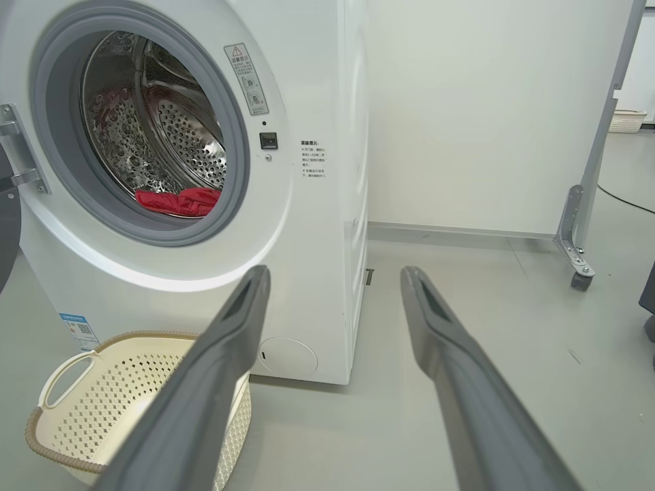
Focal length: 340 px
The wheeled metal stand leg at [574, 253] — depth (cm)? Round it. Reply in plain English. The wheeled metal stand leg at [574, 253] lies at roughly 89 cm from the camera.
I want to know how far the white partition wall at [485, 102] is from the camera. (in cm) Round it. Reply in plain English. The camera sees the white partition wall at [485, 102] at a depth of 80 cm.
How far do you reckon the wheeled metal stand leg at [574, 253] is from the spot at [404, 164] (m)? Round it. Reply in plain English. A straight line from the wheeled metal stand leg at [574, 253] to the spot at [404, 164] would be 0.50 m long.
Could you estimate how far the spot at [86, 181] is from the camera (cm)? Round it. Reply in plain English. The depth of the spot at [86, 181] is 49 cm.
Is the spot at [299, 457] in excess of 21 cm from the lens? yes
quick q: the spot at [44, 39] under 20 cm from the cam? no
